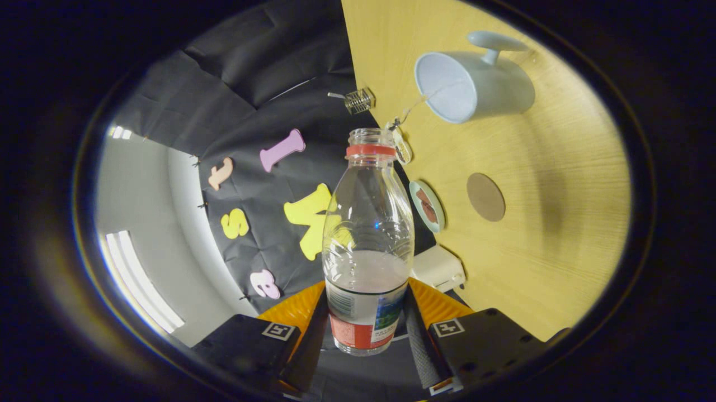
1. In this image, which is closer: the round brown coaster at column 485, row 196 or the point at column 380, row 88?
The round brown coaster at column 485, row 196.
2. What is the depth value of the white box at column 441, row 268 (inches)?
Approx. 19.8 in.
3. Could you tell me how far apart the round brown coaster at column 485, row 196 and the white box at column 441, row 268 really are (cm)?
Approx. 29.9 cm.
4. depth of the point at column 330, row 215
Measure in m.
Approx. 0.107 m.
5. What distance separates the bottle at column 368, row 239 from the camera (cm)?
Approx. 9.8 cm.
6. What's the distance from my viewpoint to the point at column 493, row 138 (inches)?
Approx. 8.8 in.
